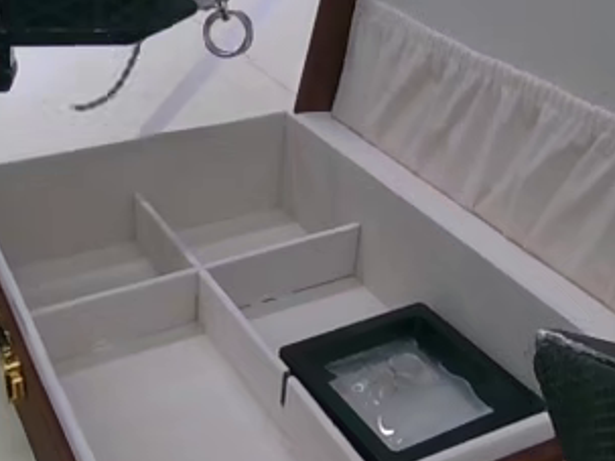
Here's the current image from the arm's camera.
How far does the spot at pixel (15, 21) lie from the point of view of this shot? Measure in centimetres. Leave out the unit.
29.0

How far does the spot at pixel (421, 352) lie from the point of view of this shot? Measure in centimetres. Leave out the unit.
30.9

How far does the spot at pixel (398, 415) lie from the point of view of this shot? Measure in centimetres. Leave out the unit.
27.7

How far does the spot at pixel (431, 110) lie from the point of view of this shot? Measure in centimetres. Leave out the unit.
34.8

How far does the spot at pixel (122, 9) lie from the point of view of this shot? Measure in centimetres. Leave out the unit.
30.1

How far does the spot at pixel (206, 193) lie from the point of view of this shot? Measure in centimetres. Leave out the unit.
38.5

